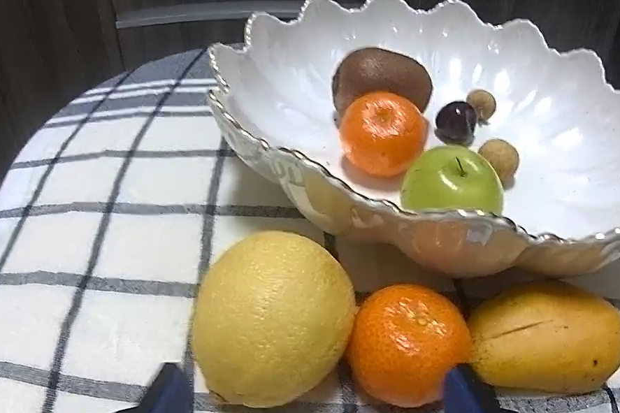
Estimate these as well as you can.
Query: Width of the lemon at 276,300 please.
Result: Somewhere near 5.1 centimetres.
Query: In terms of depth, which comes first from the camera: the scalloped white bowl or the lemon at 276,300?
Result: The lemon is the nearer one.
